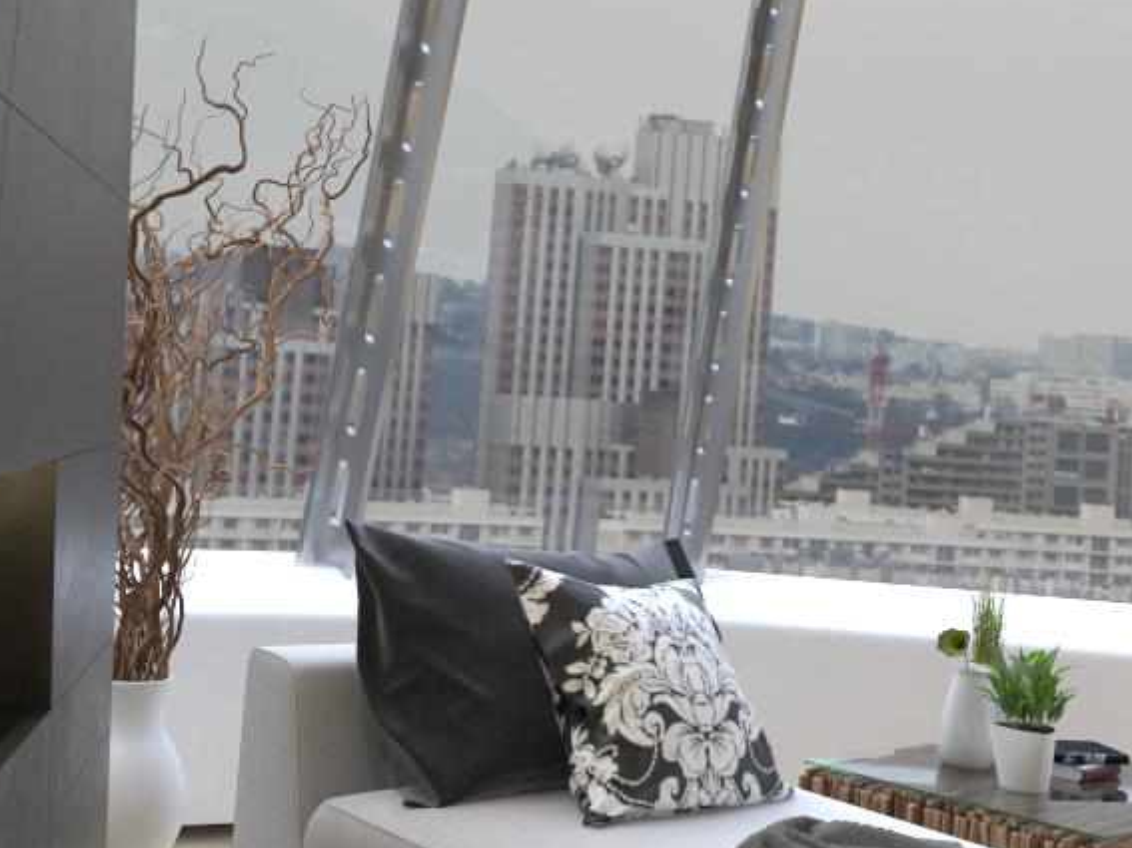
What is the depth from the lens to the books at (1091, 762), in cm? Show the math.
Edges: (1052, 761), (1130, 761)
Actual size across the view ≈ 20.2 cm
Apparent size = 1130 - 1052 = 78 px
Focal length ≈ 1770 px
Distance from the camera = focal length × actual size / apparent size = 1770 × 20.2 / 78 = 458.4 cm
